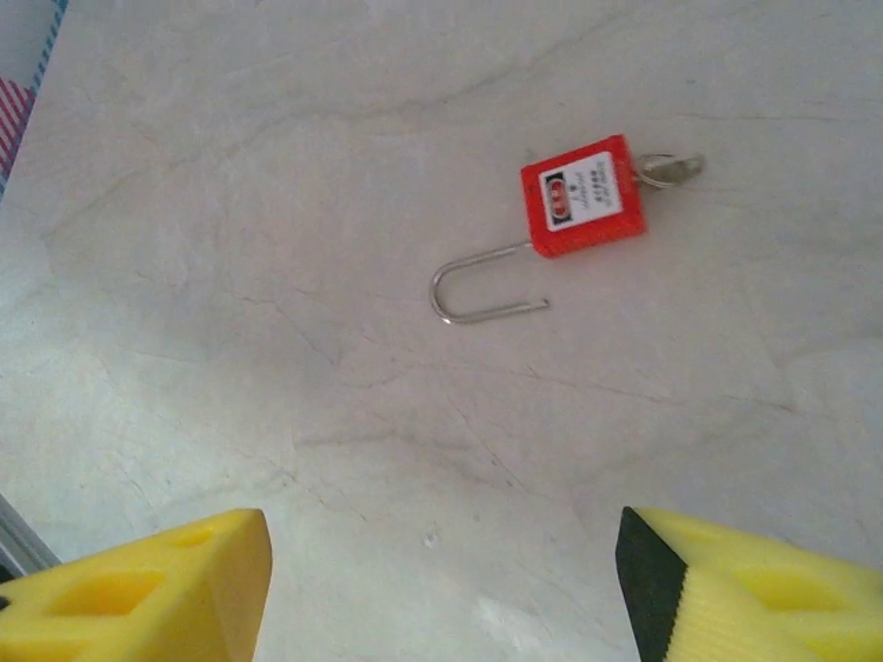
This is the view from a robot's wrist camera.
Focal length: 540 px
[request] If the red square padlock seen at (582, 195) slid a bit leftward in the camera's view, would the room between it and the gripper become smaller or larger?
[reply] Smaller
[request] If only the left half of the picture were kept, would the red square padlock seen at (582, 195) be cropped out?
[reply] Yes
